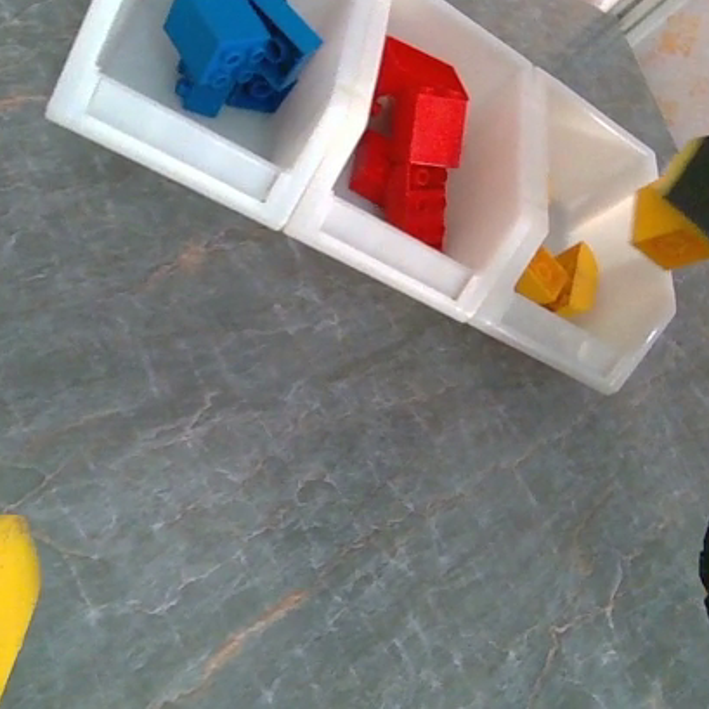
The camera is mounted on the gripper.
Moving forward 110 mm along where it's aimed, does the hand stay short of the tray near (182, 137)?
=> yep
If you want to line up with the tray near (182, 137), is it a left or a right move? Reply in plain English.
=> For alignment with the tray near (182, 137), the direction of travel is left.
